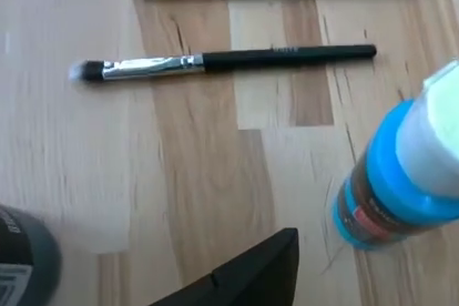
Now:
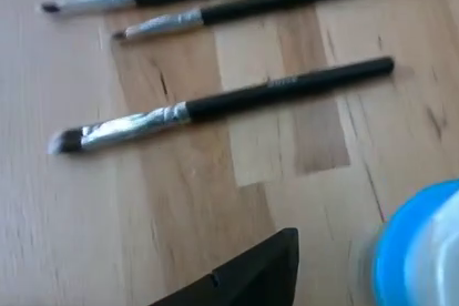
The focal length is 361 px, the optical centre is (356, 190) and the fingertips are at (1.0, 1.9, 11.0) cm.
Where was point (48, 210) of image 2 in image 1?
[63, 126]
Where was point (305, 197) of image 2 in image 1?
[295, 144]
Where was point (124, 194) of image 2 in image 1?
[136, 121]
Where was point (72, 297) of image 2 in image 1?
[79, 202]
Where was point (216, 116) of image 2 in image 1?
[224, 70]
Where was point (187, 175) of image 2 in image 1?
[195, 114]
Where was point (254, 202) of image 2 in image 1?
[251, 143]
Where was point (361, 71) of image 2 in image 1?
[350, 52]
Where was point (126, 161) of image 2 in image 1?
[141, 95]
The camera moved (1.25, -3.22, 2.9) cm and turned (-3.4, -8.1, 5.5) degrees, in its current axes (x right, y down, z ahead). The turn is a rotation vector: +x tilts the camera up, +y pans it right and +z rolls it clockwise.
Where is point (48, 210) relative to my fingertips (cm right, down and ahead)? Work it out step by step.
Match in image 1: (63, 126)
Lens distortion: small
With the camera's turn undone = (63, 126) rotated by (3.4, 8.1, -5.5) degrees = (132, 135)
Parallax in x = 132 - 48 = 84 px
Pixels from centre = 132 - 356 = -224 px
Depth = (focal length * move right - pixels from centre * move ahead) / parallax = (361 * 1.25 - (-224) * 2.9) / 84 = (451.25 - (-649.6)) / 84 = 1100.85 / 84 = 13.1 cm
Right of the camera = (x - centre x) * depth / focal length = (48 - 356) * 13.1 / 361 = -11.2 cm
Down from the camera = (y - centre y) * depth / focal length = (210 - 190) * 13.1 / 361 = 0.7 cm
Offset = (right, down, depth) - fingertips = (-11.2, 0.7, 13.1) - (1.0, 1.9, 11.0) = (-12.2, -1.2, 2.1) cm
Between the fingers? no
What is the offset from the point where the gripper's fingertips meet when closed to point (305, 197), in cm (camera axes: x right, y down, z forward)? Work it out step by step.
Match in image 1: (295, 144)
Lens distortion: small
With the camera's turn undone = (295, 144) rotated by (3.4, 8.1, -5.5) degrees = (341, 126)
Parallax in y = 126 - 197 = -71 px
Pixels from centre = 126 - 190 = -64 px
Depth = (focal length * move down - pixels from centre * move ahead) / parallax = (361 * (-3.22) - (-64) * 2.9) / (-71) = (-1162.42 - (-185.6)) / (-71) = -976.82 / (-71) = 13.8 cm
Right of the camera = (x - centre x) * depth / focal length = (305 - 356) * 13.8 / 361 = -1.9 cm
Down from the camera = (y - centre y) * depth / focal length = (197 - 190) * 13.8 / 361 = 0.3 cm
Offset = (right, down, depth) - fingertips = (-1.9, 0.3, 13.8) - (1.0, 1.9, 11.0) = (-2.9, -1.6, 2.8) cm
Between the fingers? no
